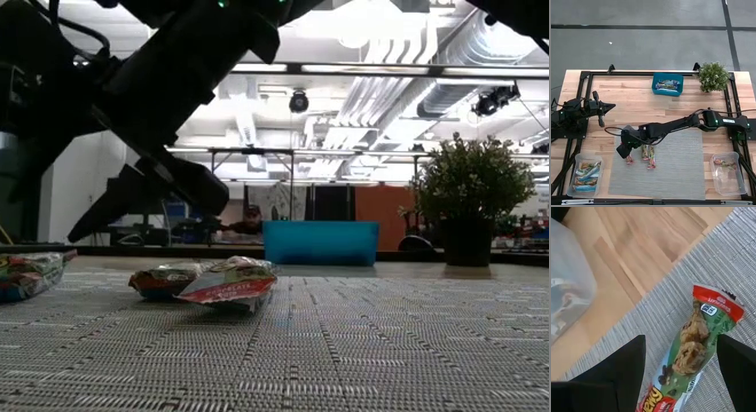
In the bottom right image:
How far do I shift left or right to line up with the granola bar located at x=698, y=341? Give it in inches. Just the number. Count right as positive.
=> 0.5
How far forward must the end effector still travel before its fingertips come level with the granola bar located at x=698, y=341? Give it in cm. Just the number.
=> 1.7
